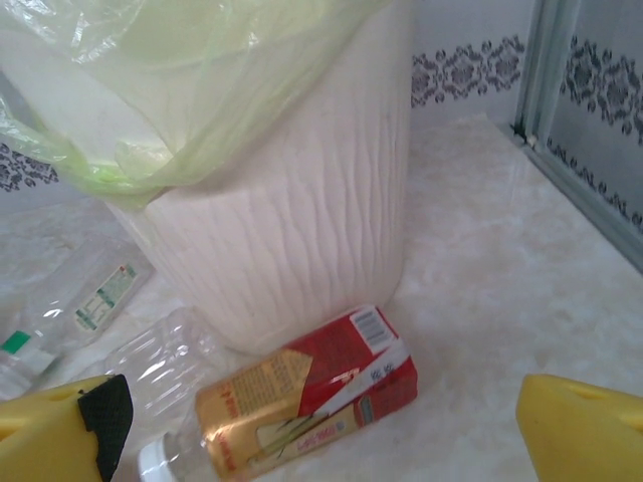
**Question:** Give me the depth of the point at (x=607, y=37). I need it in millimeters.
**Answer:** 422 millimeters

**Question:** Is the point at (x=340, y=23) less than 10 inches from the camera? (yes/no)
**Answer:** yes

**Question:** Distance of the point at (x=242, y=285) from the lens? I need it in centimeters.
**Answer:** 26.0 centimeters

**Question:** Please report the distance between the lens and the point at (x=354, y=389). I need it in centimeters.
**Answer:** 24.1 centimeters

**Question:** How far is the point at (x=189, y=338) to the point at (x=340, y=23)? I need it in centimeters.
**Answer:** 26.8 centimeters

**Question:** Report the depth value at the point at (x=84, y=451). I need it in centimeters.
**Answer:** 7.7 centimeters

